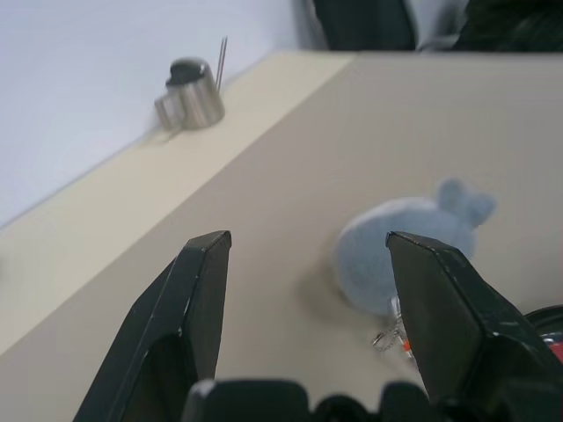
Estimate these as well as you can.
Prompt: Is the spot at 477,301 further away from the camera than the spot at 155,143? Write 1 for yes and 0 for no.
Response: 0

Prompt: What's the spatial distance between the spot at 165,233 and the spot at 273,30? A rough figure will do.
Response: 550 mm

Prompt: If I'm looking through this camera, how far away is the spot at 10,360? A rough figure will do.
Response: 296 mm

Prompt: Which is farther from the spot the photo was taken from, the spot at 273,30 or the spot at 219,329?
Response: The spot at 273,30

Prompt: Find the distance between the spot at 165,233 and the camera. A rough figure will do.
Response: 380 mm

